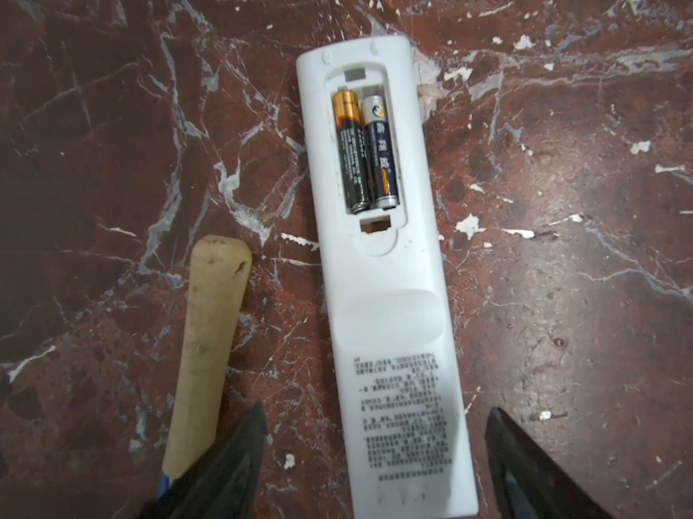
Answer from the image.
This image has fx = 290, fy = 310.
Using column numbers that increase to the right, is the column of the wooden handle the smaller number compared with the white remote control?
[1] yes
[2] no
1

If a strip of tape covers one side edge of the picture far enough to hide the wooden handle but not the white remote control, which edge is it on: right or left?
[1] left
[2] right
1

